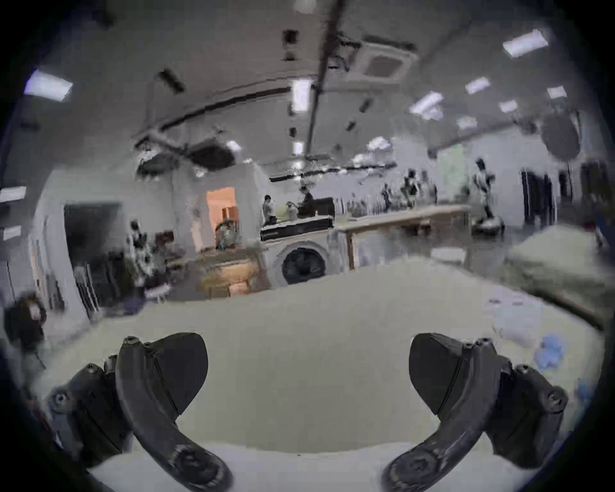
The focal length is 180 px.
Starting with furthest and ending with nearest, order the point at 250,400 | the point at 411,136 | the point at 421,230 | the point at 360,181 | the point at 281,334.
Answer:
1. the point at 360,181
2. the point at 411,136
3. the point at 421,230
4. the point at 281,334
5. the point at 250,400

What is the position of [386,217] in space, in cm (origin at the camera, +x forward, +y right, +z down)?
(161.2, 74.6, -26.6)

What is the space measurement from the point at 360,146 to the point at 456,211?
7.76 meters

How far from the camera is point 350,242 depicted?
1.51m

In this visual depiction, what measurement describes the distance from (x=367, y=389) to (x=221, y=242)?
63.73 inches

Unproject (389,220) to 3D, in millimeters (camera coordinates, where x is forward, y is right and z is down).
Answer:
(1443, 703, -217)

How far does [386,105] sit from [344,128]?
9.395ft

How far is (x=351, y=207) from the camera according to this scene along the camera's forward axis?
814.1 centimetres

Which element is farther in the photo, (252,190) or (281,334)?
(252,190)

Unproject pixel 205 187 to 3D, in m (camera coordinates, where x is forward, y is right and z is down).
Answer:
(5.832, -3.763, -2.145)

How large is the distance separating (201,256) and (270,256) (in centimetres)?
68.4

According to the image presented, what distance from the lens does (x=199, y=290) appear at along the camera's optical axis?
1.64 metres

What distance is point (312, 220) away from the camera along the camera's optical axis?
4.599 feet

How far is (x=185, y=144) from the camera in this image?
4.52 metres

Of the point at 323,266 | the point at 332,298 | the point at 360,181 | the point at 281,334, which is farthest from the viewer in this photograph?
the point at 360,181

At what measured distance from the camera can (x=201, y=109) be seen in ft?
9.27

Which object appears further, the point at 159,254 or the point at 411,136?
the point at 411,136

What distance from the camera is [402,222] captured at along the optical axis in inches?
56.20

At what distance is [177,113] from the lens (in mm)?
3390

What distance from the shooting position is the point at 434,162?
518.5 centimetres

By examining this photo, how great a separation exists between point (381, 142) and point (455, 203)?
4694mm

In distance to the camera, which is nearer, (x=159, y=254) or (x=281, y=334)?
(x=281, y=334)

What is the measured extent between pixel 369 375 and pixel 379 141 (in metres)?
8.50
